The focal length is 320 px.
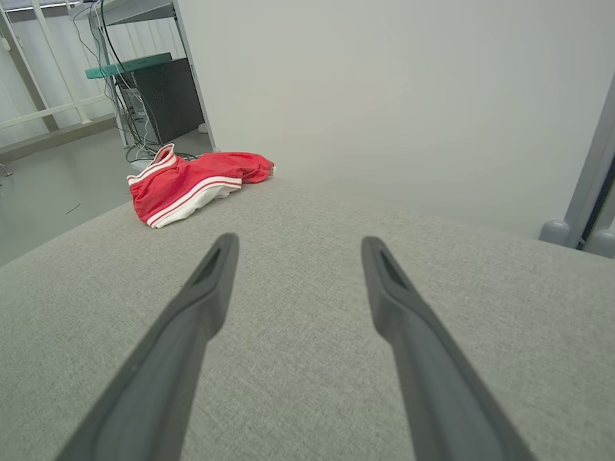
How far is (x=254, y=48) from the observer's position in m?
0.771

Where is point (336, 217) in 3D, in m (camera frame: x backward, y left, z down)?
(-0.395, -0.036, -0.017)

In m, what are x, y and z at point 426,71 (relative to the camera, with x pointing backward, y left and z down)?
(-0.553, -0.213, -0.285)

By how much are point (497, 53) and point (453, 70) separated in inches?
2.73

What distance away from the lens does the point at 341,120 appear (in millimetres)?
715

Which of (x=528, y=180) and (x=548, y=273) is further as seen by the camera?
(x=528, y=180)

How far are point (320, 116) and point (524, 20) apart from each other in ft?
1.381

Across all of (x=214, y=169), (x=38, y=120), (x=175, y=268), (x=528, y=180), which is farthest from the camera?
(x=38, y=120)

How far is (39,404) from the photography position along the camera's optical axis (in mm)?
225

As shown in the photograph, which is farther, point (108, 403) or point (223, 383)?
point (223, 383)

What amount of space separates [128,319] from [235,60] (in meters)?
0.772

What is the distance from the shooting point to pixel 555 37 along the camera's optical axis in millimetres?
424

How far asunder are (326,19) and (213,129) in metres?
0.561

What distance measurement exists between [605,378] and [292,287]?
22.5 cm

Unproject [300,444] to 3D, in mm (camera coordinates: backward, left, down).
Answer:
(-179, 4, 123)

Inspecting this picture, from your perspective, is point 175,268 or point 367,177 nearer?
point 175,268

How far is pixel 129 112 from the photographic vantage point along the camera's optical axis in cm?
202.2

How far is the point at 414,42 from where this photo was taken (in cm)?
54.1

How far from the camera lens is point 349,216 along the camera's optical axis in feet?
1.293

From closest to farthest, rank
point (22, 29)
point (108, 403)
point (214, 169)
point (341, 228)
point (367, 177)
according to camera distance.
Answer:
point (108, 403), point (341, 228), point (214, 169), point (367, 177), point (22, 29)

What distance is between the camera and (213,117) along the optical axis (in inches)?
39.95

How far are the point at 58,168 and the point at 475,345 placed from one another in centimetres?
253.6

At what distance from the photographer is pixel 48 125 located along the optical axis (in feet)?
8.353
